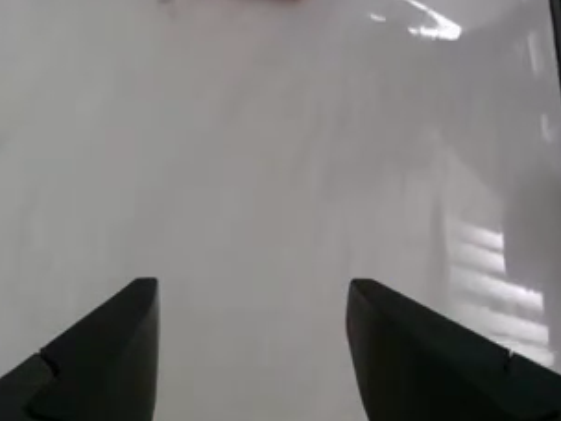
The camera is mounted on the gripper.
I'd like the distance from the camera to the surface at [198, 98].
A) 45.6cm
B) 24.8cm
B
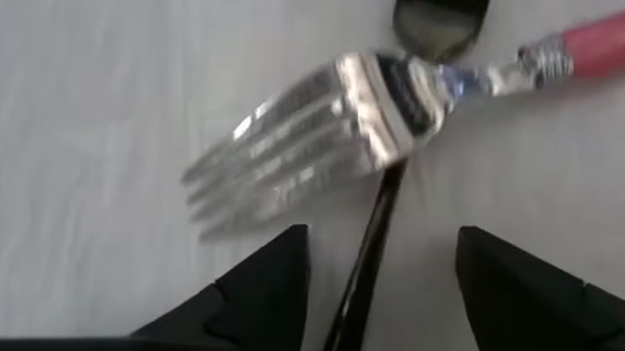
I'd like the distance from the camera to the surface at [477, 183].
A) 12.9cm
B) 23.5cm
A
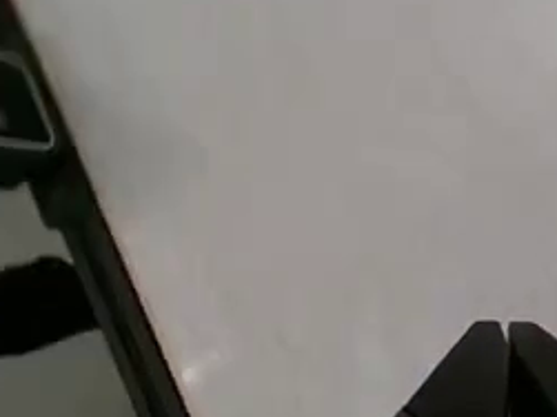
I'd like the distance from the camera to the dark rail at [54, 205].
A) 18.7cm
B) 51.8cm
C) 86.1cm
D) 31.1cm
D
